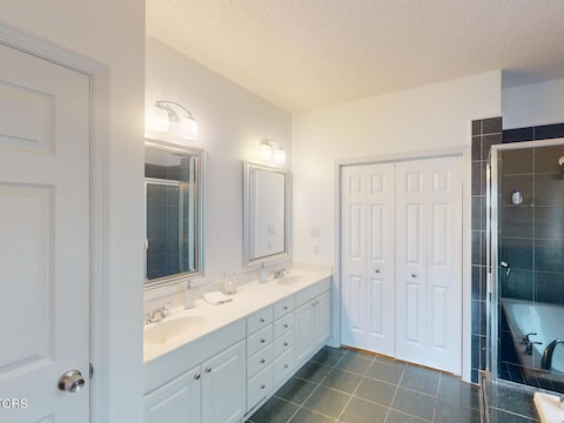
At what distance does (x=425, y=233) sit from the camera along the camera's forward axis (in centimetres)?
248

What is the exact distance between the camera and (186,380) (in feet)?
5.01

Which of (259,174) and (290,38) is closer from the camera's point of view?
(290,38)

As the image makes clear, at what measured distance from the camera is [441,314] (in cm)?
240

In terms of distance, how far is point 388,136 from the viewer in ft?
8.64

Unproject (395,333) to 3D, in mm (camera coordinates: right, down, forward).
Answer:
(1135, 1202, 2641)

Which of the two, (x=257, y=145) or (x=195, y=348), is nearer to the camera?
(x=195, y=348)

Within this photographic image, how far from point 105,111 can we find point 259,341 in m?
1.63

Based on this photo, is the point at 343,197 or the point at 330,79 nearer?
the point at 330,79

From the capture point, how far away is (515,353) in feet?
6.52

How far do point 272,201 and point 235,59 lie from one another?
130 centimetres

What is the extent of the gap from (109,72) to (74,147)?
1.11 ft

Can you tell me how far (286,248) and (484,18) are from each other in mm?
2473

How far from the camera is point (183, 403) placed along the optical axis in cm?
151

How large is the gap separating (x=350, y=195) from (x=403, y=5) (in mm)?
1733

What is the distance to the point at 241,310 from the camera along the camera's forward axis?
1.94 m

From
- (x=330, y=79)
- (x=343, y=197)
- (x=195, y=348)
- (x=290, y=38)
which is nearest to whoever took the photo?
(x=195, y=348)

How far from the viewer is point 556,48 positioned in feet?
5.69

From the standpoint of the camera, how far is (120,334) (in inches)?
48.0

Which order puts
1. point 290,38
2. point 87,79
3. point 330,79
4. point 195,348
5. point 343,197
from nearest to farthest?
point 87,79
point 195,348
point 290,38
point 330,79
point 343,197

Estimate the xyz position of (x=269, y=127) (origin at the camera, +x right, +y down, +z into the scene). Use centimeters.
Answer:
(-10, -87, 291)

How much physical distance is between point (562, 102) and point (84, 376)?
144 inches

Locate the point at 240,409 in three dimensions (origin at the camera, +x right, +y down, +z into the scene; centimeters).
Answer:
(-25, 128, 184)
